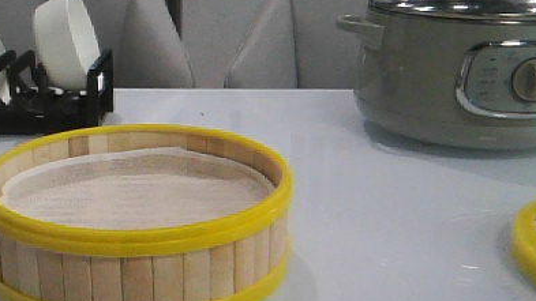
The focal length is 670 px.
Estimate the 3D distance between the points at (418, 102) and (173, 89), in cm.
40.4
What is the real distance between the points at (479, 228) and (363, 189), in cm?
11.0
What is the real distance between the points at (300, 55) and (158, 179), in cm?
60.6
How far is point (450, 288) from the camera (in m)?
0.461
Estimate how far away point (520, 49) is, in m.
0.625
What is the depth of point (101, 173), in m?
0.568
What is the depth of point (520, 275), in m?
0.463
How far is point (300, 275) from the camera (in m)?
0.476
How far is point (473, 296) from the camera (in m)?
0.450
